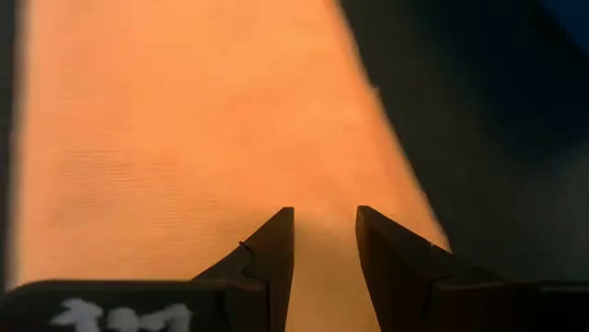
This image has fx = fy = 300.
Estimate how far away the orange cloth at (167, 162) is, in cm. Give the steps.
Real span ≈ 16.7 cm
Edges: (15, 160), (408, 167)
Span in pixels = √((408 - 15)² + (167 - 160)²) = 393 px
Depth = focal length × real span / span in pixels = 300 × 16.7 / 393 = 12.7 cm
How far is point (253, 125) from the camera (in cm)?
13.5
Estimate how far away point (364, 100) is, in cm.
14.3
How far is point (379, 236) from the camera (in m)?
0.082
